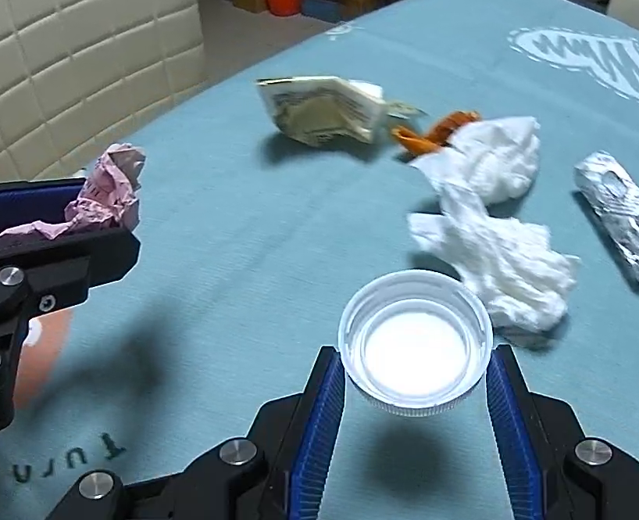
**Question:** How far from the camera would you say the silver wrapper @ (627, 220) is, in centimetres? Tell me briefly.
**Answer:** The camera is separated from the silver wrapper @ (627, 220) by 20.1 centimetres.

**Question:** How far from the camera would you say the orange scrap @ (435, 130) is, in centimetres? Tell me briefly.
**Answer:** The camera is separated from the orange scrap @ (435, 130) by 27.0 centimetres.

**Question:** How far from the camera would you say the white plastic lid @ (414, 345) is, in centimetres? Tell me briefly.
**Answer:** The camera is separated from the white plastic lid @ (414, 345) by 13.3 centimetres.

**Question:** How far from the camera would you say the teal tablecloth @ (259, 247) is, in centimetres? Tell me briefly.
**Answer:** The camera is separated from the teal tablecloth @ (259, 247) by 23.1 centimetres.

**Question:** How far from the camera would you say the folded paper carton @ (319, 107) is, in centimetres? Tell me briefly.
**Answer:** The camera is separated from the folded paper carton @ (319, 107) by 25.6 centimetres.

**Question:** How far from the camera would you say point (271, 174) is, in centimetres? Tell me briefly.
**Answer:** The camera is separated from point (271, 174) by 26.4 centimetres.

